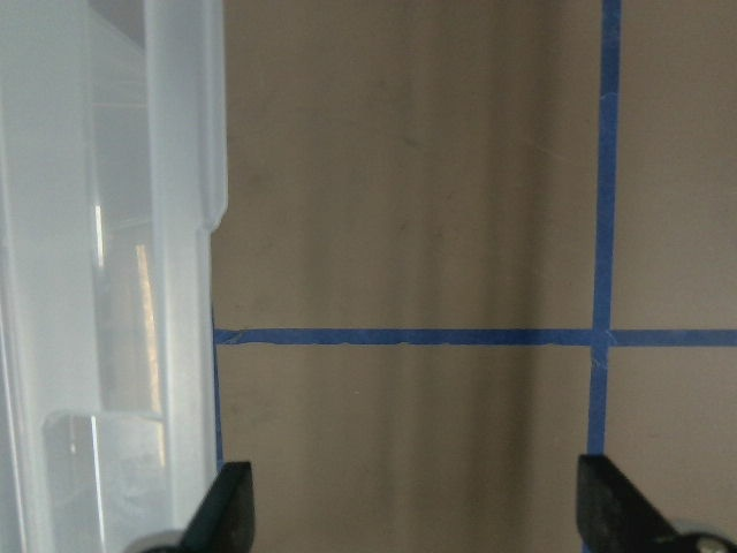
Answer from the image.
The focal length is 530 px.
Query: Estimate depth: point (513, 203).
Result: 30.5 cm
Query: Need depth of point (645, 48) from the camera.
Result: 28.6 cm
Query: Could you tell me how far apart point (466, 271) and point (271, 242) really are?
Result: 11.8 cm
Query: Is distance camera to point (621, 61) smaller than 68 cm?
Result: yes
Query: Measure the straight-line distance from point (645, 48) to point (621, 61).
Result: 1.4 cm
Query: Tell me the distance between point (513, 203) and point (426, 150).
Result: 5.8 cm
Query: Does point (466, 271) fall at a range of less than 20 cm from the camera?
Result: no
